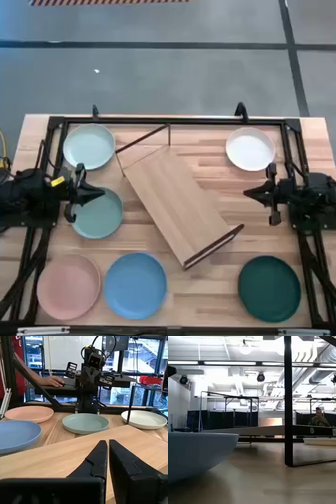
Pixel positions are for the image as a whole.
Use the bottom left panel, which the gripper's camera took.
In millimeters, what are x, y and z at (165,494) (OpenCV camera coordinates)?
(20, 18, 35)

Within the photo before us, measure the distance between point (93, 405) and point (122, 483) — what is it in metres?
0.690

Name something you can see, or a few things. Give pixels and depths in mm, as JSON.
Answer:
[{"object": "shelf", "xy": [81, 453], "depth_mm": 347}]

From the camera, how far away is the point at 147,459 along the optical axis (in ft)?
1.101

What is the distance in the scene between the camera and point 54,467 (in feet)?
0.979

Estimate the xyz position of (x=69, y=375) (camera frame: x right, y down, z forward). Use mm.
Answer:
(-54, -172, 589)

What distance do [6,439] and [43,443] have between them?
0.115 m

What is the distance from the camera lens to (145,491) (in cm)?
4.5

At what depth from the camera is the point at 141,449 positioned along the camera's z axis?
0.376m

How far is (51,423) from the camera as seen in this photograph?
0.623 m

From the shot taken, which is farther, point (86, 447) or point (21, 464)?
point (86, 447)

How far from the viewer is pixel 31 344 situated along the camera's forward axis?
10.845ft

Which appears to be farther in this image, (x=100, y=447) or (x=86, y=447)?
(x=86, y=447)

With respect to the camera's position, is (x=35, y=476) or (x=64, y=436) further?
(x=64, y=436)

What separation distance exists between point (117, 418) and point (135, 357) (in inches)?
122.87

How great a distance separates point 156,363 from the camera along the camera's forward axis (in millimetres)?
3316

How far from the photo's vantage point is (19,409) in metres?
0.709

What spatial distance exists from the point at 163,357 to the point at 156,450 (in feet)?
11.864
